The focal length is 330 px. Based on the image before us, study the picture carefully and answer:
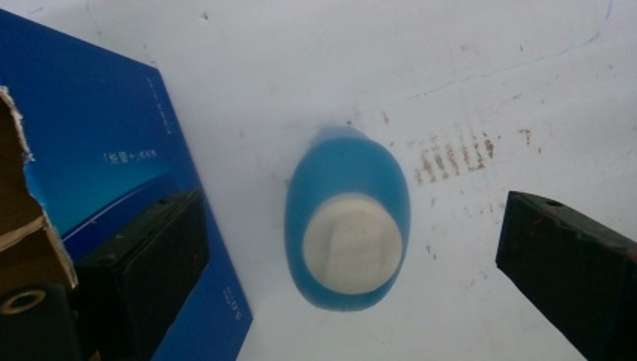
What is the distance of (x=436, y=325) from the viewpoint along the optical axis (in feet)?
1.038

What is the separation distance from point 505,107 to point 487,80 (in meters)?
0.028

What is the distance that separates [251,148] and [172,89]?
0.084m

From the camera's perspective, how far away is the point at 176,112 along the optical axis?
28.3 centimetres

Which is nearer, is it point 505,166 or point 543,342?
point 505,166

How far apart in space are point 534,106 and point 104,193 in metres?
0.325

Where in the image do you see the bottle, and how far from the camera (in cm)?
(346, 173), 12.1 cm

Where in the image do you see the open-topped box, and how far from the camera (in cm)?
[96,136], 17.9 cm

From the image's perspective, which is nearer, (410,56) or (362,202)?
(362,202)

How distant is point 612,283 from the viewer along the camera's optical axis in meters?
0.062

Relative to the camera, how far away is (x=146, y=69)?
25.8 cm

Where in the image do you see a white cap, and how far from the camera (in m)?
(350,244), 0.100 m

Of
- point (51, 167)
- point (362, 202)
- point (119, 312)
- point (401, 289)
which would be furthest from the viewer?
point (401, 289)

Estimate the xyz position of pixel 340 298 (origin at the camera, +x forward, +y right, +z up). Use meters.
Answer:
(0.121, 0.008, -0.044)

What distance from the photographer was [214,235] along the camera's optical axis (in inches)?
11.41

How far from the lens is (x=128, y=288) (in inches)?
2.39

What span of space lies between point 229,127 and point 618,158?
13.70 inches

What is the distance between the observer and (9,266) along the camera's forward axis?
0.202m

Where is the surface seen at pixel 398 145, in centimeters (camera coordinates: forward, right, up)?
(28.5, 7.0, 3.2)

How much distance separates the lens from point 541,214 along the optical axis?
7.9cm
